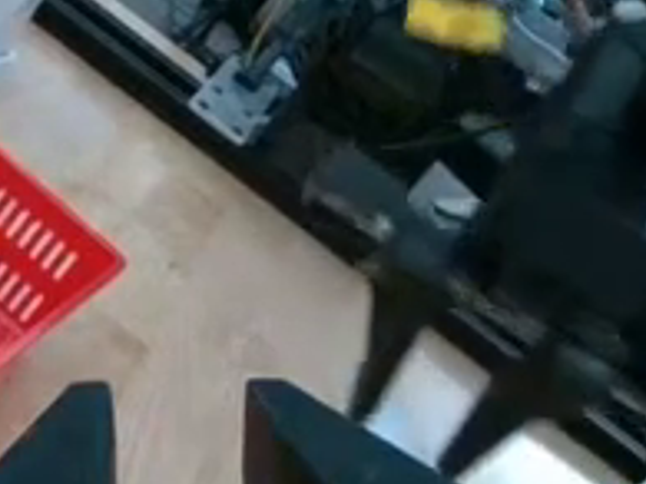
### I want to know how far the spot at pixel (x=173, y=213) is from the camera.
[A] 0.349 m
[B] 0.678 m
[B] 0.678 m

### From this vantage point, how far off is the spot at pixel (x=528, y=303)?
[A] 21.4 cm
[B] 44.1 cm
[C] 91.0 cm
[B] 44.1 cm

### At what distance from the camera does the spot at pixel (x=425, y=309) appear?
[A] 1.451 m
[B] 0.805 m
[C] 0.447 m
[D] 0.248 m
[C] 0.447 m

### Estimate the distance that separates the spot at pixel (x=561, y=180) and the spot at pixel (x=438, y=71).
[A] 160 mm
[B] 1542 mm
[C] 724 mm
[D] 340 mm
[D] 340 mm

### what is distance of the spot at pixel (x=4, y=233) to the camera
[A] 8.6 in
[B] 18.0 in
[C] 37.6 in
[B] 18.0 in

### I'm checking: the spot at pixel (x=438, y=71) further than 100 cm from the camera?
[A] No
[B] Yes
[A] No

